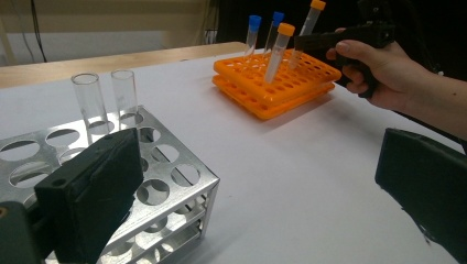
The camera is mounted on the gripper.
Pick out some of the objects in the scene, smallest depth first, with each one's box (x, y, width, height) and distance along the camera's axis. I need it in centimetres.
silver metal test tube rack: [0, 106, 219, 158], 13.8 cm
clear glass test tube: [72, 73, 38, 70], 14.8 cm
clear glass test tube: [111, 69, 28, 60], 16.3 cm
blue-capped test tube: [264, 23, 31, 61], 31.4 cm
blue-capped test tube: [243, 15, 18, 47], 33.0 cm
blue-capped test tube: [263, 12, 21, 45], 37.7 cm
blue-capped test tube: [289, 0, 37, 69], 38.0 cm

